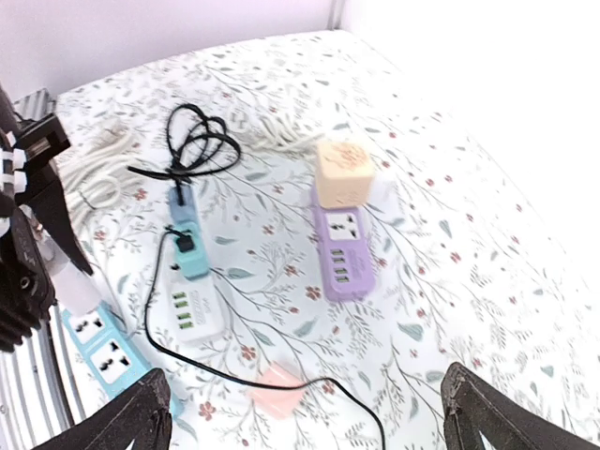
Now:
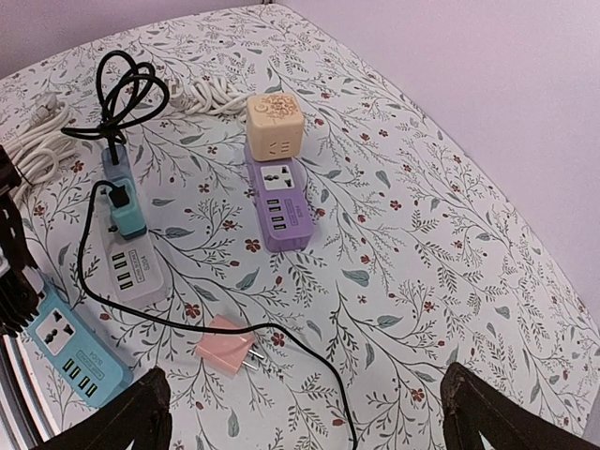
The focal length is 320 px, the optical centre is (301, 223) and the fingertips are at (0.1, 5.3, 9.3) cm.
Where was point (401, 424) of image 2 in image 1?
out of view
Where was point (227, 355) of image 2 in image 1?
[277, 400]
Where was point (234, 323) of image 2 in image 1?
[288, 369]
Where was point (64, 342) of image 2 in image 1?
[119, 373]
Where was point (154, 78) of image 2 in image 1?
[225, 137]
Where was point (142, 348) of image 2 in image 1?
[196, 384]
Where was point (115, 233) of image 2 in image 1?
[177, 272]
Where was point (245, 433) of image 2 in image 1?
out of view
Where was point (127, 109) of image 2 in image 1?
[200, 164]
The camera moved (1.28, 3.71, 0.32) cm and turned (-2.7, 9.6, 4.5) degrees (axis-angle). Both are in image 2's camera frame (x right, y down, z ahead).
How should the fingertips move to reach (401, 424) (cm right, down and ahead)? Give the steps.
In image 1: out of view, so can't triangulate
Depth by eye ≈ 27.3 cm
Right of the camera ≈ 10.3 cm
Down from the camera ≈ 20.6 cm
From the fingertips = (right, down, depth) - fingertips = (10.3, 20.6, 27.3) - (0.1, 5.3, 9.3) = (10.2, 15.3, 18.0) cm
Between the fingers? no
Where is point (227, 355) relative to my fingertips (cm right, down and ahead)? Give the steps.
In image 1: (277, 400)
Lens distortion: too large to triangulate
Depth by eye ≈ 25.4 cm
Right of the camera ≈ -6.4 cm
Down from the camera ≈ 11.4 cm
From the fingertips = (right, down, depth) - fingertips = (-6.4, 11.4, 25.4) - (0.1, 5.3, 9.3) = (-6.5, 6.1, 16.1) cm
Between the fingers? no
